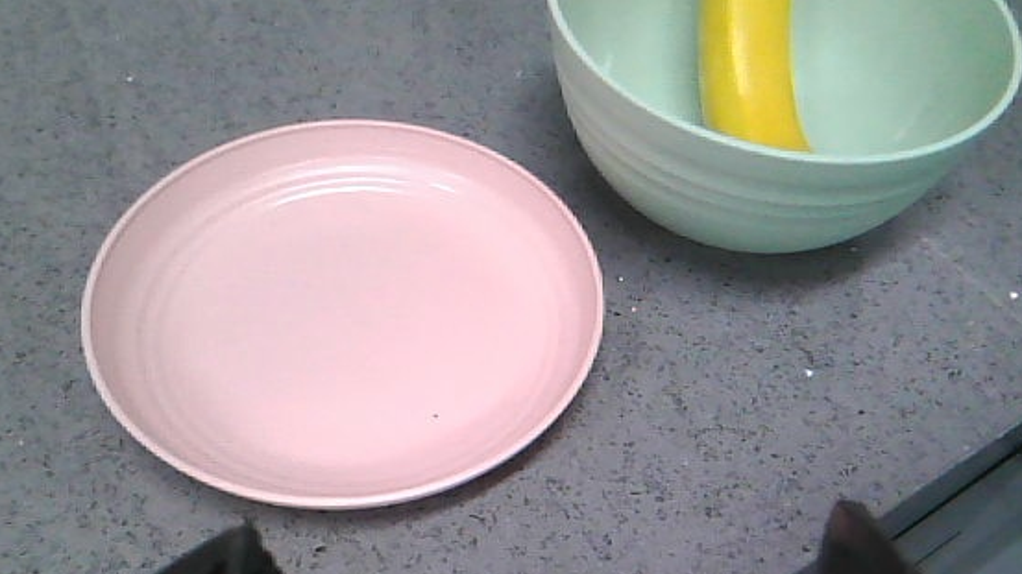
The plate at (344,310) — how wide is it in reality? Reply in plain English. The plate at (344,310) measures 0.192 m across.
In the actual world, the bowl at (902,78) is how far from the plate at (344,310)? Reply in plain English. As the crow flies, the bowl at (902,78) to the plate at (344,310) is 0.281 m.
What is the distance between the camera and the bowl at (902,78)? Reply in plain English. In camera coordinates, the bowl at (902,78) has a depth of 0.431 m.
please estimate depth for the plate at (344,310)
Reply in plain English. In camera coordinates, the plate at (344,310) has a depth of 0.377 m.
